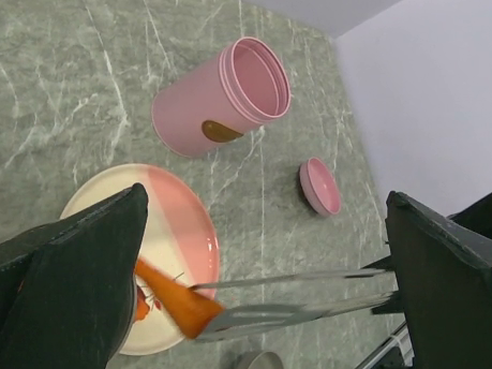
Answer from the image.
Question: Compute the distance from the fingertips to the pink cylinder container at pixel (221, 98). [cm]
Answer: 34.9

